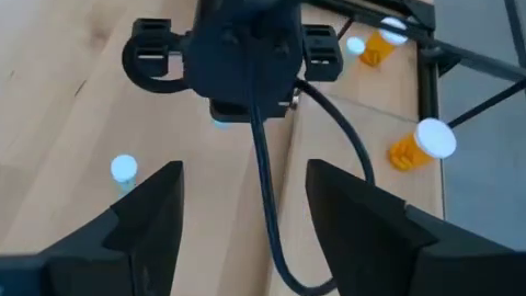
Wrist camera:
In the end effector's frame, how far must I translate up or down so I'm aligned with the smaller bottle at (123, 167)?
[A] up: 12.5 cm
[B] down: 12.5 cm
[B]
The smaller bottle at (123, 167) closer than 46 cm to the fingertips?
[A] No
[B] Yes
[B]
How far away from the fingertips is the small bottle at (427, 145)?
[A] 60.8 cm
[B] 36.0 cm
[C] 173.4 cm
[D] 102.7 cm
[B]
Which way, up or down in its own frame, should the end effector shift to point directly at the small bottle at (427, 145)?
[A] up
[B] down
[B]
